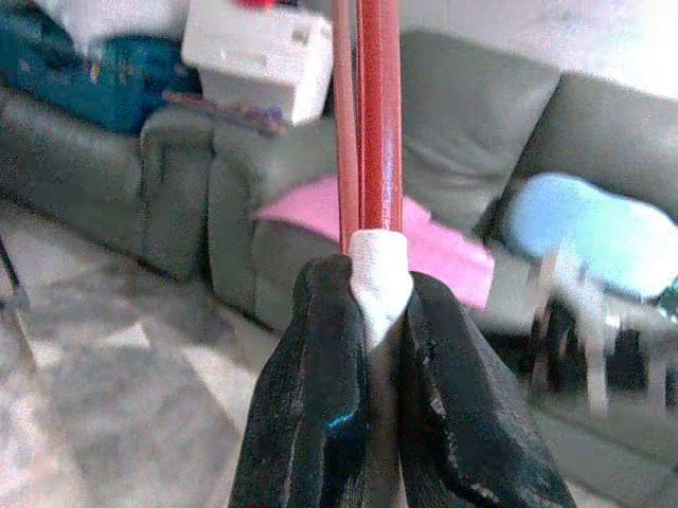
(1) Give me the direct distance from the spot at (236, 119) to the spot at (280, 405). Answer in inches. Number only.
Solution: 43.8
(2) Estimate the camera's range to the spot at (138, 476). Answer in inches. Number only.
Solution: 33.1
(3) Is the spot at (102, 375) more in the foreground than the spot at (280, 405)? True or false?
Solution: false
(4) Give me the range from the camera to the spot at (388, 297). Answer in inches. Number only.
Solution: 3.1
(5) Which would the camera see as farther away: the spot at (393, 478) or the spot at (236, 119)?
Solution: spot at (236, 119)
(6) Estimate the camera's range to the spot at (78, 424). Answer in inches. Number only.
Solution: 35.2
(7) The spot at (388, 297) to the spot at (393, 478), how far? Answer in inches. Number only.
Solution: 1.3
